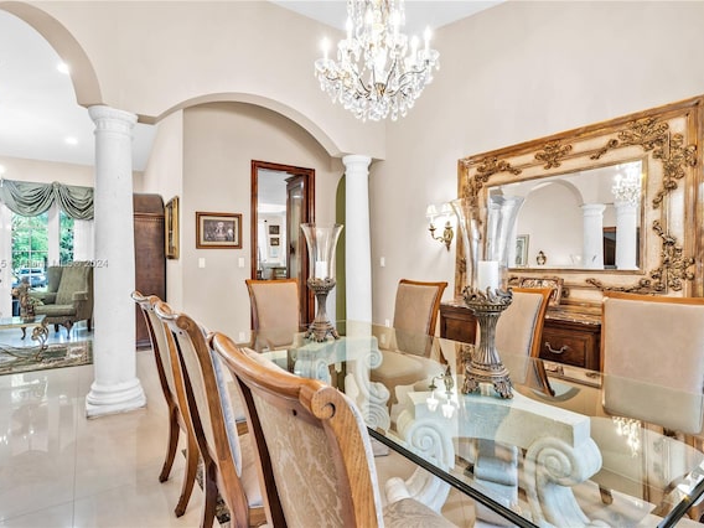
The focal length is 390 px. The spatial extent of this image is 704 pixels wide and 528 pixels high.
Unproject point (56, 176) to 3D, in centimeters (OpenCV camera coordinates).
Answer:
(-525, -155, 691)

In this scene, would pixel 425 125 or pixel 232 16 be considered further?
pixel 425 125

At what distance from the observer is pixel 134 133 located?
17.7ft

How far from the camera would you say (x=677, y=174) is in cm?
242

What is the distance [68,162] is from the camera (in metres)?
7.03

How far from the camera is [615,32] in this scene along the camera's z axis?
8.90 feet

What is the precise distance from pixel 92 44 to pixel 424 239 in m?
3.15

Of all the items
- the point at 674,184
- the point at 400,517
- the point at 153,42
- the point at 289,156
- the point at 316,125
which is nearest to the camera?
the point at 400,517

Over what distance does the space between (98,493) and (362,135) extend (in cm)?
371

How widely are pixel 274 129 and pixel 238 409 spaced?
11.8 feet

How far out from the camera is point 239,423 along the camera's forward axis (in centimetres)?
169

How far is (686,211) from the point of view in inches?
93.6

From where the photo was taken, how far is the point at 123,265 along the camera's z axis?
2852 millimetres

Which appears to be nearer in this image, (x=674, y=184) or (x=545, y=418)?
(x=545, y=418)

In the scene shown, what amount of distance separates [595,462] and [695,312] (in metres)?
0.92

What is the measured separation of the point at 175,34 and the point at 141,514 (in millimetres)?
3247

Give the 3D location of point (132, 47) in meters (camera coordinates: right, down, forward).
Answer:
(-1.62, -1.59, 2.88)

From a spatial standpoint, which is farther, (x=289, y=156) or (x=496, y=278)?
(x=289, y=156)

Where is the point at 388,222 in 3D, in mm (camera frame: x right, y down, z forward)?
(413, -472, 4488)

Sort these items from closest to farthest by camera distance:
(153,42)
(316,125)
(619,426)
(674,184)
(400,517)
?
(400,517), (619,426), (674,184), (153,42), (316,125)

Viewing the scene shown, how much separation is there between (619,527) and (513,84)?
330cm

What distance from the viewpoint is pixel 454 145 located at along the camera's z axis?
12.4ft

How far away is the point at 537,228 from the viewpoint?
319cm
